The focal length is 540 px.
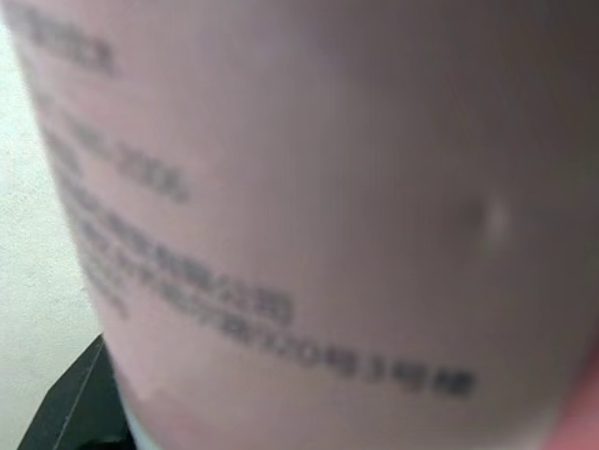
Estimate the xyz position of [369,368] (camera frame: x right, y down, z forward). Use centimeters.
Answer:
(0.8, 1.5, 5.8)

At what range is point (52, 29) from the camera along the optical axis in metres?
0.070

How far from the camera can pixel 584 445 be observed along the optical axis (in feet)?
0.186

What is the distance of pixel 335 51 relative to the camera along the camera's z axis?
0.176 feet

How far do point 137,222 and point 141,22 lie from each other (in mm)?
22

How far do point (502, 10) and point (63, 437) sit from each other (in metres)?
0.067

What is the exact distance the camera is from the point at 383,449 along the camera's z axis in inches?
2.25

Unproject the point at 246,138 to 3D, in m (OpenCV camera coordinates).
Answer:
(-0.005, -0.009, 0.056)

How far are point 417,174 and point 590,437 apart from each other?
0.112 ft

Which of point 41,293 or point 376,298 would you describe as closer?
point 376,298

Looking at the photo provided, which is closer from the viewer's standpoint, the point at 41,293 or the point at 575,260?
the point at 575,260

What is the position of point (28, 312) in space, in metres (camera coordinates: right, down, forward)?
(-0.054, 0.017, 0.108)

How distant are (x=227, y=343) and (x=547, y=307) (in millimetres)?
36

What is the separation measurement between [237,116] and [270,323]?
0.023 metres

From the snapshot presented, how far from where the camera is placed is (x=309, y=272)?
5.7cm

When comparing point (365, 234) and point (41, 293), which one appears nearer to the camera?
point (365, 234)

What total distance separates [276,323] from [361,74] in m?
0.028

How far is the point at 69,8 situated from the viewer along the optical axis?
66mm

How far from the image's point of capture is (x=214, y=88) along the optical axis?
5.7cm

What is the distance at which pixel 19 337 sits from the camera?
0.106 metres

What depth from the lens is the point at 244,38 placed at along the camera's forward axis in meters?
0.055
